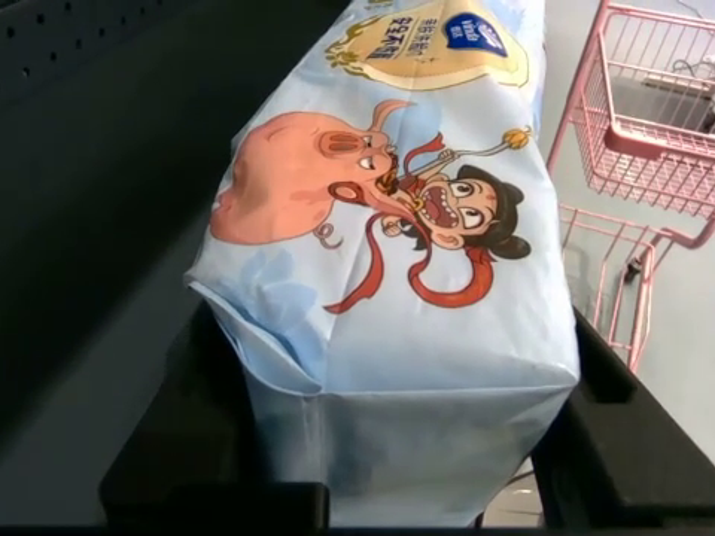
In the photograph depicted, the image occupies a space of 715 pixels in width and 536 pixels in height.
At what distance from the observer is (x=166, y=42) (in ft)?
1.289

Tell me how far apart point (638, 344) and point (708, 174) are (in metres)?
0.697

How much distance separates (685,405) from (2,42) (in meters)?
1.542

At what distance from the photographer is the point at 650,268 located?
4.970 ft

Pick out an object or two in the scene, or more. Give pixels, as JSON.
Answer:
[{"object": "pink wire cart", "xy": [687, 134]}]

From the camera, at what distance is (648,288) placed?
1466 mm

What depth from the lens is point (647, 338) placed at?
1414 mm

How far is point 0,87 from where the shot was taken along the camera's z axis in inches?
11.52

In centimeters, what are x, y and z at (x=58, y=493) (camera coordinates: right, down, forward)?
(-10.8, 8.1, 17.2)

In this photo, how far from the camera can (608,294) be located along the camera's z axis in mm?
1514

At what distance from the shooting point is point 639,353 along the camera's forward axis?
1344mm

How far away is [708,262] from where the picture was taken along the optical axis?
5.503 feet

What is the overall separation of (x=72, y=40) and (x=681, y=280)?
179.1 cm

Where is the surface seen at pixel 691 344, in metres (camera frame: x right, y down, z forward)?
(0.975, 0.224, 1.427)

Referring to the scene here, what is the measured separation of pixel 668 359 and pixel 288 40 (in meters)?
1.407
